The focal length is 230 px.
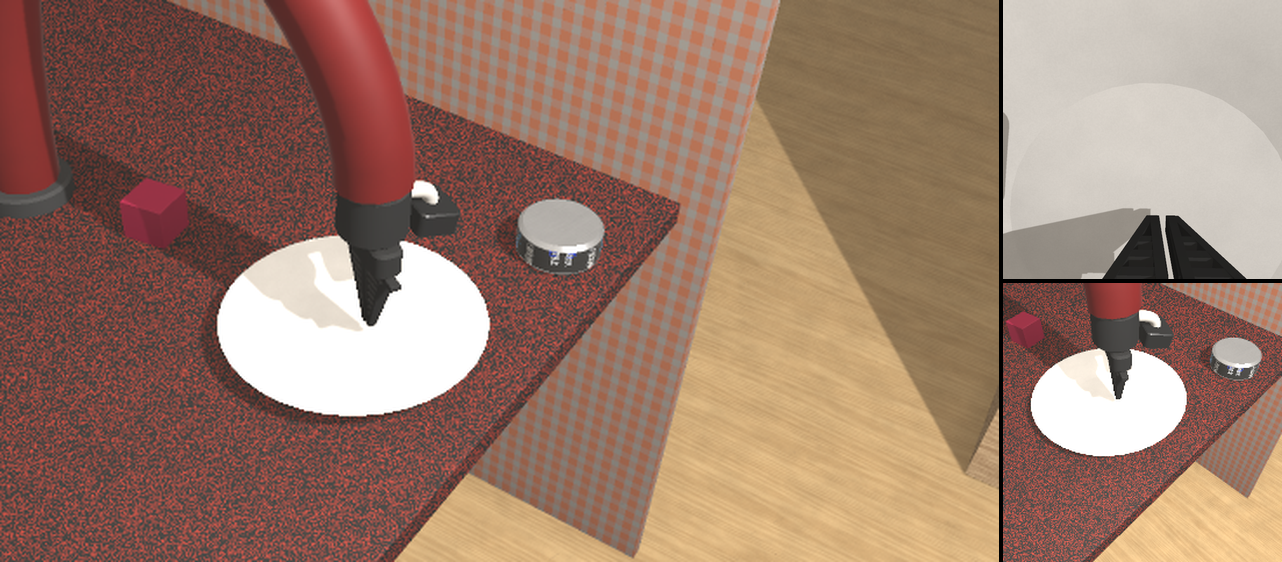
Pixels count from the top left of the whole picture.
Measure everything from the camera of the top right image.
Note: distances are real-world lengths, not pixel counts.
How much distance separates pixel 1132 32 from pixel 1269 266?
12.8 cm

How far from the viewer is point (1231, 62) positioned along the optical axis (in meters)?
0.090

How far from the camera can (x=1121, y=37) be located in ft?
0.285

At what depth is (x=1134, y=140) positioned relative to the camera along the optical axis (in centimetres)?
10.2

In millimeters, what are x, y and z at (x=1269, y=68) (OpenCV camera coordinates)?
(49, -27, 89)

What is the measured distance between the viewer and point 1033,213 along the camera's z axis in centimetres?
11.0

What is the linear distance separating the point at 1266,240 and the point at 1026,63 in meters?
0.133

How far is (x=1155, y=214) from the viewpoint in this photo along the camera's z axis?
110mm

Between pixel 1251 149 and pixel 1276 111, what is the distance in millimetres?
19

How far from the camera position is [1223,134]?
10.1 centimetres

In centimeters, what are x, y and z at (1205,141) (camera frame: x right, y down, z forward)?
(2.8, 0.1, 10.2)

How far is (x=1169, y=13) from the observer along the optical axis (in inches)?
3.25

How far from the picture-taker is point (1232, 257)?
11.5cm

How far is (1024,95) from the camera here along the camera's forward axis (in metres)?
0.093

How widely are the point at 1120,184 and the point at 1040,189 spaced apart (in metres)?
0.038

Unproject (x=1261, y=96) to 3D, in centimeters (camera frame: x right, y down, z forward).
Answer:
(4.9, -1.8, 9.5)
